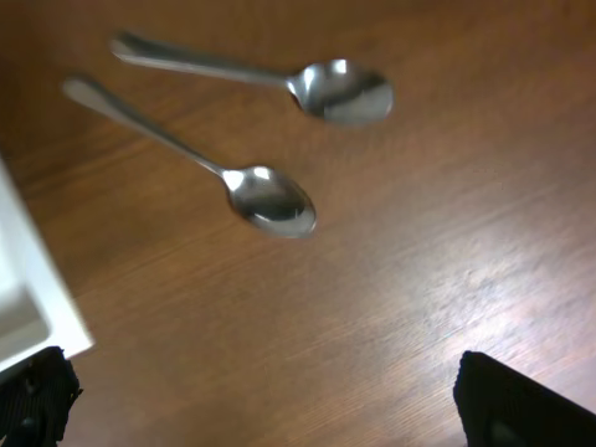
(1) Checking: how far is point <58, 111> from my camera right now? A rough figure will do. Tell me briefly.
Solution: From where the picture was taken, point <58, 111> is about 10 inches away.
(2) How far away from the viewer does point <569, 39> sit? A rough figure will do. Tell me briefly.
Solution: Along the camera's viewing axis, point <569, 39> is 12 inches out.
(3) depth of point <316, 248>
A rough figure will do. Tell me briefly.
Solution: Seen from the camera, point <316, 248> lies at a depth of 12 inches.
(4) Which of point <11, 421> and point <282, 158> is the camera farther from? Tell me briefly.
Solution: Between point <11, 421> and point <282, 158>, the one lying at greater depth is point <282, 158>.
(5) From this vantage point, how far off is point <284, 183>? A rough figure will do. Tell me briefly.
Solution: Seen from the camera, point <284, 183> lies at a depth of 11 inches.
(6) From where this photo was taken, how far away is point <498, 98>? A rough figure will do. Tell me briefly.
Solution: The estimated depth of point <498, 98> from the camera is 12 inches.
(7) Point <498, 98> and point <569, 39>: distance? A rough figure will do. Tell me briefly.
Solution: Measured in 3D, the distance from point <498, 98> to point <569, 39> is 3 inches.
